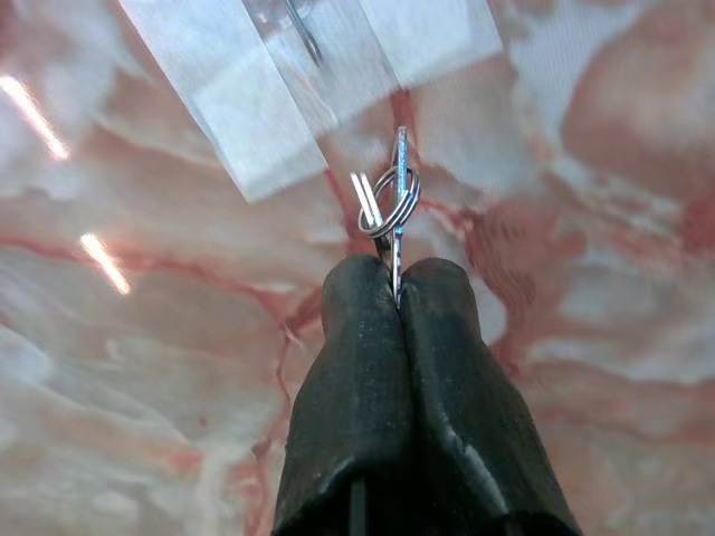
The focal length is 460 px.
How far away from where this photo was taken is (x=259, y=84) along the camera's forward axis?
149 mm

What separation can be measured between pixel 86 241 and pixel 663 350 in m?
0.252

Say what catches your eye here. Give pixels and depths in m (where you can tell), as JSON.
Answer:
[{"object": "keys", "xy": [391, 201]}, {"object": "prong", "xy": [303, 27], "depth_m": 0.141}]

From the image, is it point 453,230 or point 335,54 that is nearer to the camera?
point 335,54

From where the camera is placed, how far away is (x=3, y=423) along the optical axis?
0.227 m

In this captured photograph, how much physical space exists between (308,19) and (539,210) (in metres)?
0.105

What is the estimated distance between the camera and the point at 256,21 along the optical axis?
0.140 m

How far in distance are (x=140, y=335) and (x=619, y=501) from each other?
274 millimetres

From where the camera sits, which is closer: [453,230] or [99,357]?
[453,230]

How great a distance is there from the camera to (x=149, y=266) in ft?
0.601

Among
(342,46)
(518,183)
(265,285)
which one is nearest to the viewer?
(342,46)

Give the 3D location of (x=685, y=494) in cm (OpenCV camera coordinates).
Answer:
(18.3, 12.8, 25.5)

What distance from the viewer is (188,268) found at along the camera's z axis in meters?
0.184

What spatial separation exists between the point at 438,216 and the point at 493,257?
2.9cm

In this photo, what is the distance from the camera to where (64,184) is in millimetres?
166

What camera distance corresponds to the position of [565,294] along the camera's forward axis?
189mm

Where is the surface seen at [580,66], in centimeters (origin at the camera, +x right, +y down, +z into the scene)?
(7.1, -6.6, 14.6)

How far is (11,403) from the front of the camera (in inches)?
8.70
